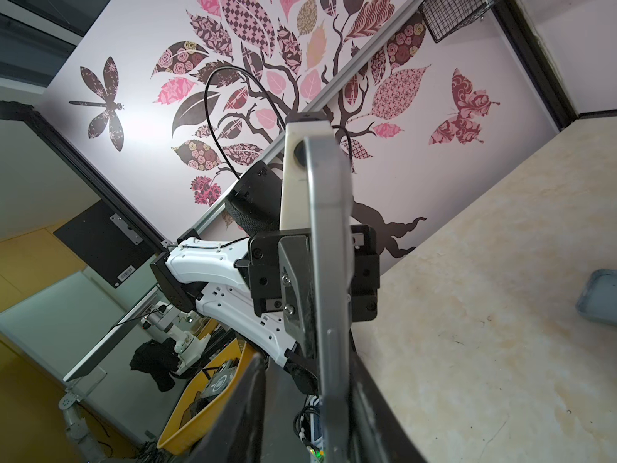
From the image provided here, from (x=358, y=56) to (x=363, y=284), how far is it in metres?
0.596

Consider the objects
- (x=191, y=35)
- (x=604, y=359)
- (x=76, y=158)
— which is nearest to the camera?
(x=604, y=359)

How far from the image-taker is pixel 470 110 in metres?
0.675

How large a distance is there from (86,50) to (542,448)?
1.074m

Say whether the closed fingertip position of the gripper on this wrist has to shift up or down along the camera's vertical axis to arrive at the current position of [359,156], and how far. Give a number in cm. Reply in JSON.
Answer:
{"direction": "up", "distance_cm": 24.0}

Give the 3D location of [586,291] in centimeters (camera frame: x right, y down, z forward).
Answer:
(37.0, 7.4, 35.4)

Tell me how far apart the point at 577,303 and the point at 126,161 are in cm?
95.6

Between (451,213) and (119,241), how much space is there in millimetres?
1016

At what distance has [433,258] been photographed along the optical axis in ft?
2.052

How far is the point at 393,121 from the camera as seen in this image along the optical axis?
2.239 feet

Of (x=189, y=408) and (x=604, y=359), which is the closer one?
(x=604, y=359)

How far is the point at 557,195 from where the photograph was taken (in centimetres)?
50.0

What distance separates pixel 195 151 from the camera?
0.688 meters

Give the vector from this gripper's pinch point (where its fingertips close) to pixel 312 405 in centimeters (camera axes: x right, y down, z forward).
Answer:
(0.8, 28.6, 44.9)

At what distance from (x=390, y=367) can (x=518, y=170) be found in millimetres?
535

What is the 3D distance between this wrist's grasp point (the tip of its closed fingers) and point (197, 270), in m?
0.364

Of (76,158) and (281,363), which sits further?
(76,158)

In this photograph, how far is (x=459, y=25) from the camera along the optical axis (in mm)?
574

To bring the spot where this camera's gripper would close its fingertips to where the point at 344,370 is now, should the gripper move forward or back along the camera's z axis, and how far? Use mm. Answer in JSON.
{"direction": "back", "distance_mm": 19}

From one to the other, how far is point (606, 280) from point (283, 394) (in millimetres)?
637

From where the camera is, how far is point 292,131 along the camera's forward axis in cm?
16.4

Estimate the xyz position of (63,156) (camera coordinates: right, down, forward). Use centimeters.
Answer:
(-65.1, -18.6, 66.7)

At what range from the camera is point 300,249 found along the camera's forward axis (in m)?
0.175

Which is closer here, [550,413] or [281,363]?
[550,413]

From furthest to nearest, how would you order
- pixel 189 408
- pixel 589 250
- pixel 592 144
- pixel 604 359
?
pixel 189 408
pixel 592 144
pixel 589 250
pixel 604 359

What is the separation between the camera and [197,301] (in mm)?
476

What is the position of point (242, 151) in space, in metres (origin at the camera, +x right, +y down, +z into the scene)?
(-0.178, -0.202, 0.690)
